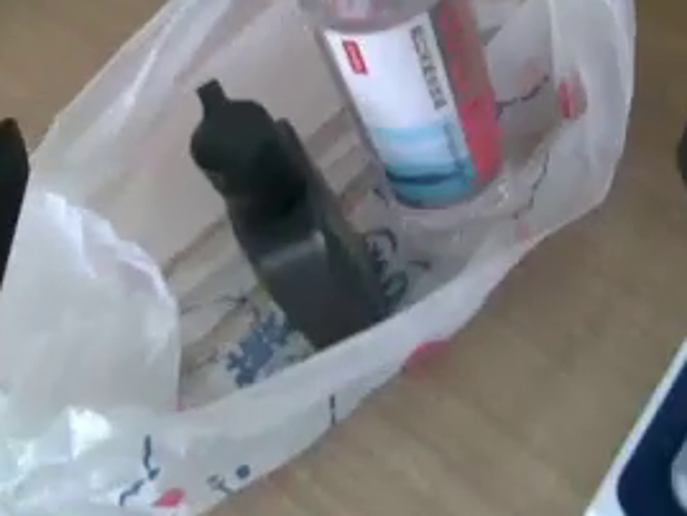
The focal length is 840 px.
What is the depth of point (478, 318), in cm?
36.9
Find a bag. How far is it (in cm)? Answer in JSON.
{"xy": [88, 458], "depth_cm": 31.1}
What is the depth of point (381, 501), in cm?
33.5
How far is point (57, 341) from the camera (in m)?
0.329
